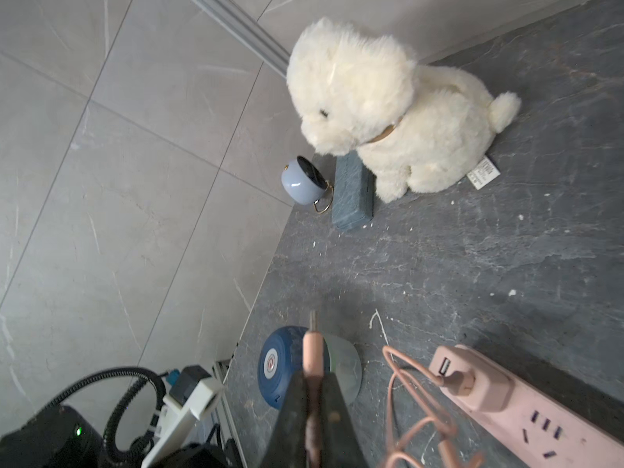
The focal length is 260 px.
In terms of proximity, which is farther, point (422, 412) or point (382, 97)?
point (422, 412)

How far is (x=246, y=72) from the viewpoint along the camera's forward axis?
2.033 feet

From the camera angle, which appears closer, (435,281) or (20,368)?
(435,281)

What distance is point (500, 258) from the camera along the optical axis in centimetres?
24.8

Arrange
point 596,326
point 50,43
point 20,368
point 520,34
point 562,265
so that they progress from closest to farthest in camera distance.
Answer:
point 596,326 < point 562,265 < point 520,34 < point 50,43 < point 20,368

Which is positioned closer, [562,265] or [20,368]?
[562,265]

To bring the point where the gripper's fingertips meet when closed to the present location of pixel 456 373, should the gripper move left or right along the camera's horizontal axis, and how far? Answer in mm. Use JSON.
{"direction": "right", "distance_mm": 97}

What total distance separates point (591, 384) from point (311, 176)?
42.0 cm

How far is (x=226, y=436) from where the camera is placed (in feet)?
1.75

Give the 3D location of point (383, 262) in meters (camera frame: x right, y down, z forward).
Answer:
(0.100, 0.037, 0.362)

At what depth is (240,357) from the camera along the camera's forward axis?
0.60 meters

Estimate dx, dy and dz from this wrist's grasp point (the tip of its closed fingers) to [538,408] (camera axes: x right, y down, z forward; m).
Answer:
(0.154, 0.061, 0.082)

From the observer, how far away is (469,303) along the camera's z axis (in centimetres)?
25.8

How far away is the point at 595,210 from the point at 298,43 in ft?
0.93

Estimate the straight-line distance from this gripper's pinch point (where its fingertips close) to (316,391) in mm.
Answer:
14

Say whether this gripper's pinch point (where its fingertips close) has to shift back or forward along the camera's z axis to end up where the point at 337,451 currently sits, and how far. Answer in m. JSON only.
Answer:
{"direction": "back", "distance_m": 0.036}

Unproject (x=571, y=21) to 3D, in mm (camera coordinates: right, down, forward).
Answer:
(271, -205, 267)

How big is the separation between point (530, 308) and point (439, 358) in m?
0.10

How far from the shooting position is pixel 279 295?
55.6 cm

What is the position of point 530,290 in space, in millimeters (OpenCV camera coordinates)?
(191, 46, 223)

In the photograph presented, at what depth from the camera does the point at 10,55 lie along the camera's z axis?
0.45m

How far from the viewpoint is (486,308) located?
245 mm

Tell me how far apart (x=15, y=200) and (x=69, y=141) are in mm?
131

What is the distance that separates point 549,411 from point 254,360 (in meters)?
0.49

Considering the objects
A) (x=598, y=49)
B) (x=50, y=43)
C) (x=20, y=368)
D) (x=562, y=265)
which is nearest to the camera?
(x=562, y=265)

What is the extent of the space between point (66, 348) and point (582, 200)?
2.754 feet

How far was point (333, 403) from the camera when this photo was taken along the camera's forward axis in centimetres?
7.5
